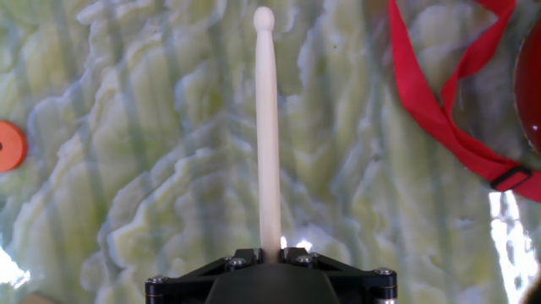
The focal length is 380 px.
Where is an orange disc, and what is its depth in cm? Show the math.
Pixel: (13, 148)
Edges: (13, 125), (13, 168)
Apparent size = 168 − 125 = 43 px
Real size ≈ 3.4 cm
Distance from the camera = focal length × real size ÷ apparent size = 380 × 3.4 ÷ 43 = 30.0 cm
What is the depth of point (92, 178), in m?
0.315
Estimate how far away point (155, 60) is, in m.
0.310
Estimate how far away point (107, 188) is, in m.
0.316
